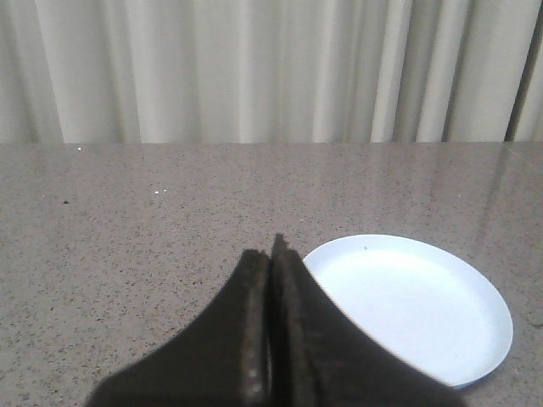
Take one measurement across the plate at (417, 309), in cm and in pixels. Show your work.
Physical span ≈ 18.4 cm
Edges: (330, 242), (505, 358)
Span in the image = sqrt((505 - 330)^2 + (358 - 242)^2) = 210 px
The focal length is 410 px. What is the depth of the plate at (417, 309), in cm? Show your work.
Distance = focal length * physical span / span in the image = 410 * 18.4 / 210 = 35.9 cm
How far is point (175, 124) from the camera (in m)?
0.75
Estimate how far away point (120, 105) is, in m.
0.75
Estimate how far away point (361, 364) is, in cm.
6.6
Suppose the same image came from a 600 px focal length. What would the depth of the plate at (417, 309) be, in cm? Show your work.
Distance = focal length * physical span / span in the image = 600 * 18.4 / 210 = 52.6 cm
